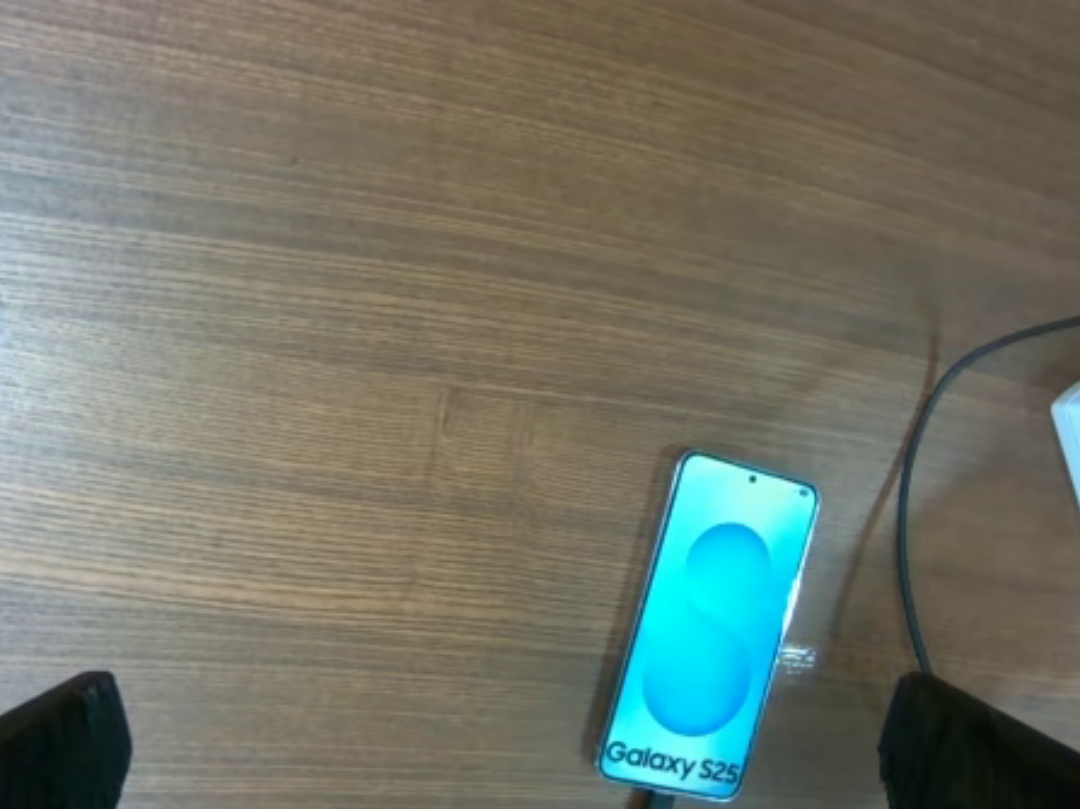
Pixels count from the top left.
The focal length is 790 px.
Check the length of the phone.
About 14.5 cm, I think.
what is distance of the phone to the camera
That's 34.1 cm.
